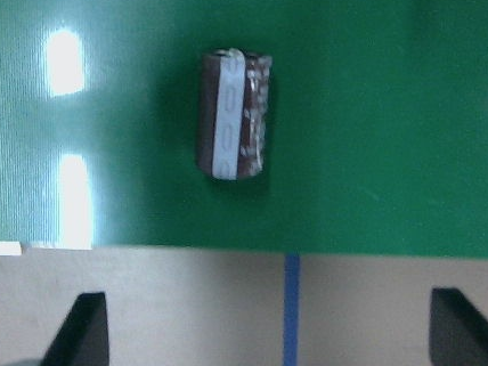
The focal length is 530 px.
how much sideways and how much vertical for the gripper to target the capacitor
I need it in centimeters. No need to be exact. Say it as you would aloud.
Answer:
Left by one centimetre, up by six centimetres.
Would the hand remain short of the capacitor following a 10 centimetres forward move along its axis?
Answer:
No.
